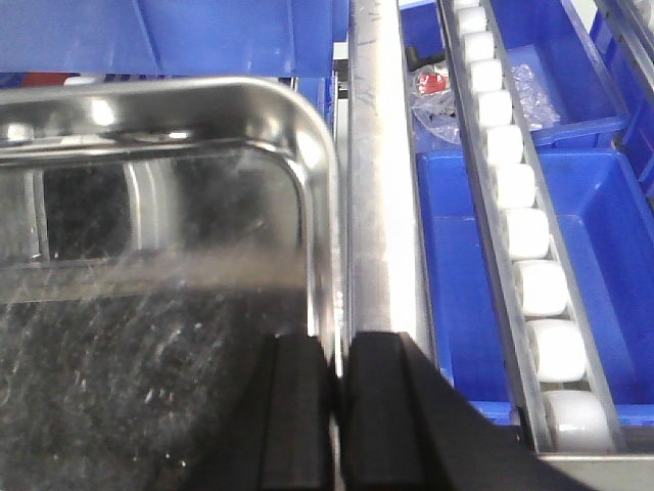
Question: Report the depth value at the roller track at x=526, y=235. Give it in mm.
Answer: Estimated at 284 mm.

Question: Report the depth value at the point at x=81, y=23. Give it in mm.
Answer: Estimated at 398 mm.

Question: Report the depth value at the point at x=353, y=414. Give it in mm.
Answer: Estimated at 90 mm.

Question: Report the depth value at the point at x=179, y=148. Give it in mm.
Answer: Estimated at 246 mm.

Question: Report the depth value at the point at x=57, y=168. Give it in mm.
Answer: Estimated at 250 mm.

